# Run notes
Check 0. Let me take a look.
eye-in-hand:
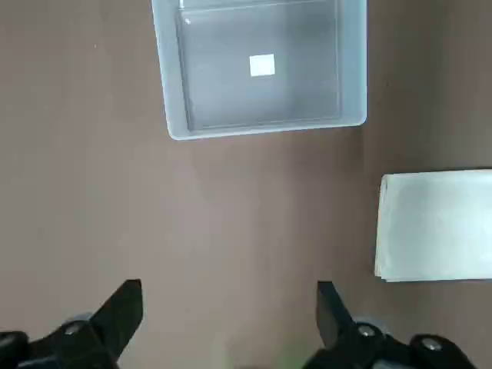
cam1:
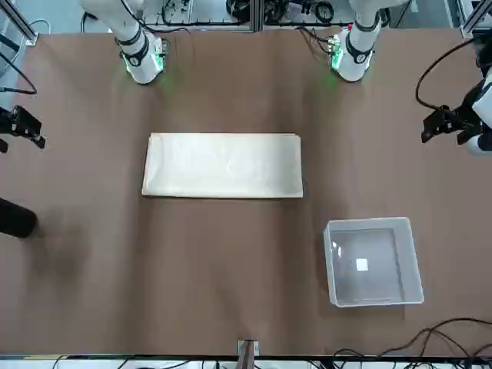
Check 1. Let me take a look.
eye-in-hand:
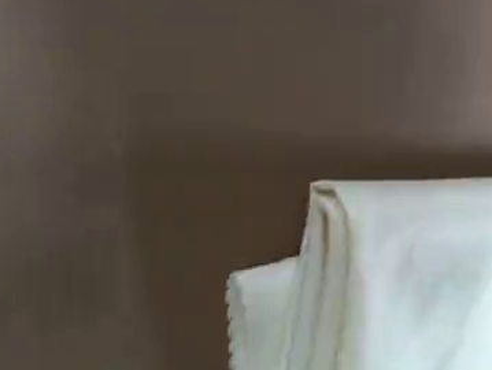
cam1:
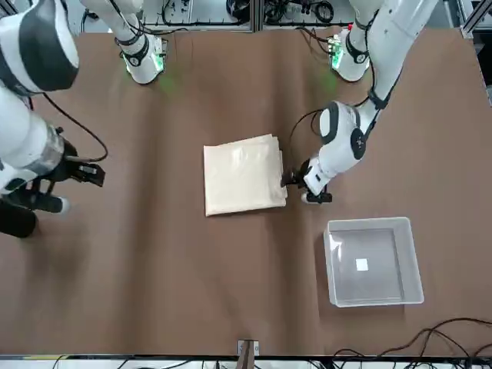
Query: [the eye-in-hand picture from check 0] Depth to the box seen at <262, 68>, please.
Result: Close to 55.9 cm.
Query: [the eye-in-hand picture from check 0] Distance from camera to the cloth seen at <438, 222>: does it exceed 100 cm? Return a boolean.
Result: false
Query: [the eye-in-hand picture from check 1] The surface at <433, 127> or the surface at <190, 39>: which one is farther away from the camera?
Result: That would be the surface at <433, 127>.
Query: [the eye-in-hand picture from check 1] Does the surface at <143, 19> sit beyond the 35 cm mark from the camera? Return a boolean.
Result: false
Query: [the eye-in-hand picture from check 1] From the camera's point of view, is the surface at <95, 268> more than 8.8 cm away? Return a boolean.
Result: true
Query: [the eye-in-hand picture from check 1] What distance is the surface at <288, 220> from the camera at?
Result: Somewhere near 18.8 cm.
